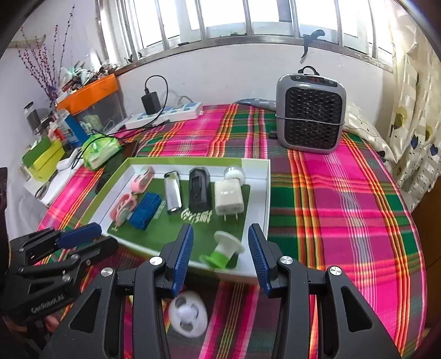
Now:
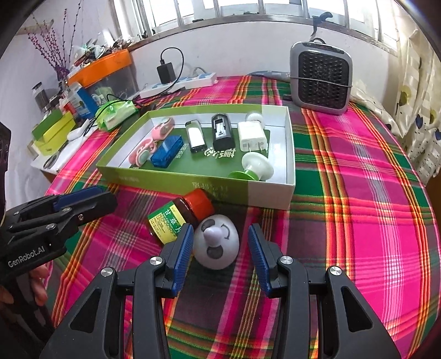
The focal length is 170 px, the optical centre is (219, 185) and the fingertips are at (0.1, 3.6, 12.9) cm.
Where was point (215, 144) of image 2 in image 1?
[191, 207]
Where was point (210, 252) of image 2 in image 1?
[182, 326]
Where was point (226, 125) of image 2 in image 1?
[203, 184]
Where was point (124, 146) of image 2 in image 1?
[106, 199]
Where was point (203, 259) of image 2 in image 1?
[177, 328]
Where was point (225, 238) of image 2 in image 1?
[194, 317]
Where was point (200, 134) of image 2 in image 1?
[178, 192]
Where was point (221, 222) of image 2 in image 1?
[191, 302]
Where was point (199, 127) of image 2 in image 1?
[177, 180]
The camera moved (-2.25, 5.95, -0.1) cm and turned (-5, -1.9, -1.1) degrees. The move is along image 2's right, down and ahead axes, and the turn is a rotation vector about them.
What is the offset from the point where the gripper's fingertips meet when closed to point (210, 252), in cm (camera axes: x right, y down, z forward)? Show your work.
In image 1: (182, 326)
Lens distortion: too large to triangulate
Depth ~ 11.6 cm
Right of the camera ~ -0.7 cm
Down from the camera ~ 4.8 cm
Offset = (right, down, depth) - fingertips = (-0.7, 4.8, 11.6) - (0.1, 3.6, 12.9) = (-0.8, 1.2, -1.3) cm
Between the fingers? yes
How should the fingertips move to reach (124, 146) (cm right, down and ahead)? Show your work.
In image 1: (106, 199)
Lens distortion: too large to triangulate
Depth ~ 23.5 cm
Right of the camera ~ -15.0 cm
Down from the camera ~ -6.1 cm
Offset = (right, down, depth) - fingertips = (-15.0, -6.1, 23.5) - (0.1, 3.6, 12.9) = (-15.1, -9.7, 10.6) cm
Between the fingers? no
